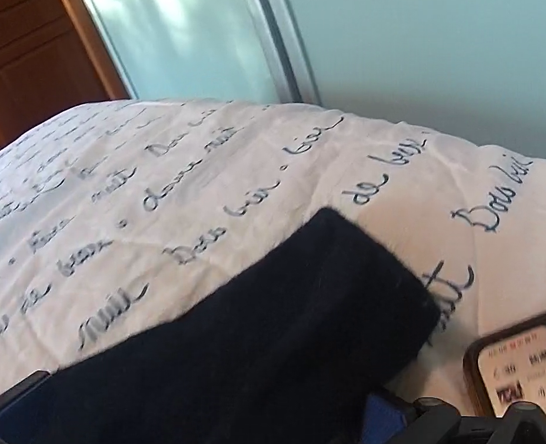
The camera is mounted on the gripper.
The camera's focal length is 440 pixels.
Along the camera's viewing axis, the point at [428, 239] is 18 centimeters out.
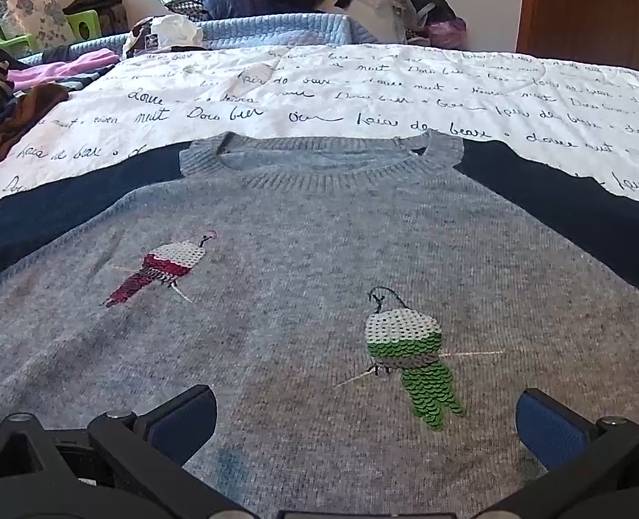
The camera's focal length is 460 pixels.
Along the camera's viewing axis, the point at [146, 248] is 26 centimeters out.
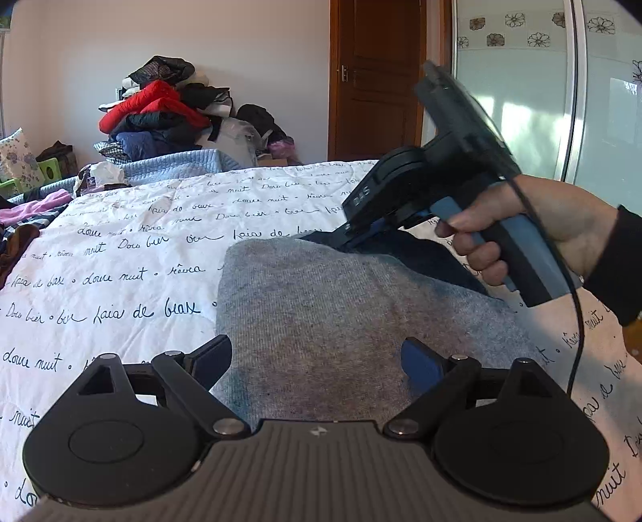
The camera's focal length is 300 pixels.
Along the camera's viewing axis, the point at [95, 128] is 182 centimeters out.
